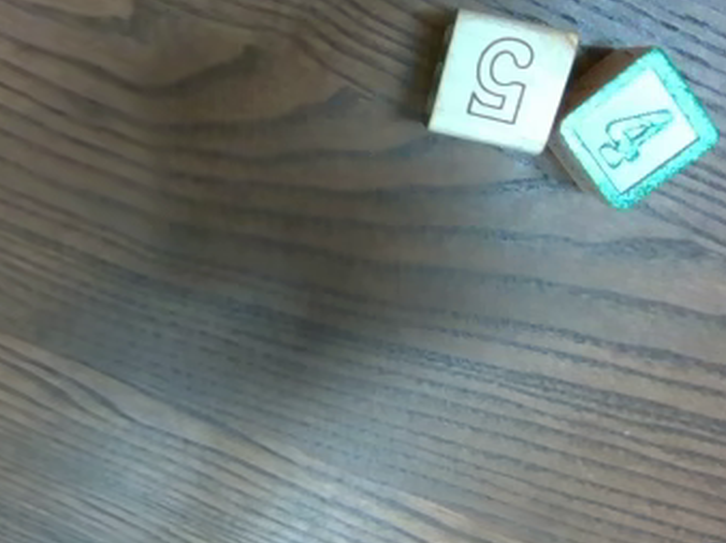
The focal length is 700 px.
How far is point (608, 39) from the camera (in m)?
0.20
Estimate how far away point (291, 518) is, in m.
0.26
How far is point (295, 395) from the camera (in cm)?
24.4
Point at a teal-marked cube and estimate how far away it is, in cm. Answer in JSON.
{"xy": [634, 131], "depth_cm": 17.4}
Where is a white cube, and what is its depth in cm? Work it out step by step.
Location: (510, 56)
Edge pixels: (439, 68), (561, 94)
Apparent size = sqrt((561 - 439)^2 + (94 - 68)^2) = 125 px
Physical size: about 3.1 cm
Distance from the camera = focal length * physical size / apparent size = 700 * 3.1 / 125 = 17.4 cm
